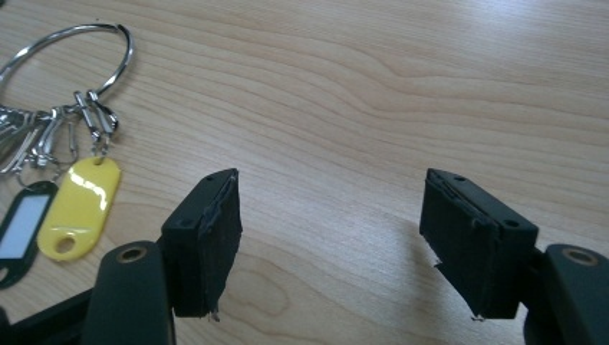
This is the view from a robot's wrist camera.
1. Can you tell how far the point at [483, 184] is from the camera?
a. 123 millimetres
b. 216 millimetres
c. 377 millimetres
a
2. the depth at the point at [501, 312]?
a. 117 millimetres
b. 69 millimetres
c. 198 millimetres
b
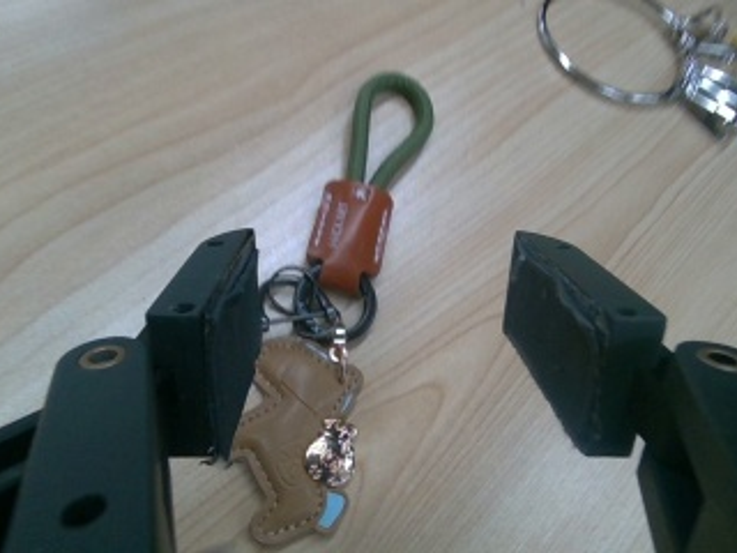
3. Can you tell how far the point at [252, 448] is from the camera?
a. 95 millimetres
b. 143 millimetres
b
4. the depth at the point at [618, 190]?
a. 105 millimetres
b. 49 millimetres
c. 226 millimetres
c
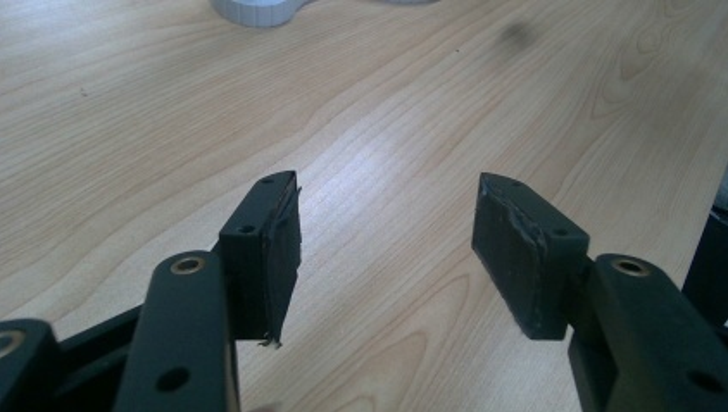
5. Can you tell how far the point at [587, 285] is from the camera?
a. 140 millimetres
b. 264 millimetres
c. 74 millimetres
c
6. the depth at the point at [326, 137]?
a. 394 millimetres
b. 712 millimetres
c. 218 millimetres
d. 1287 millimetres
c
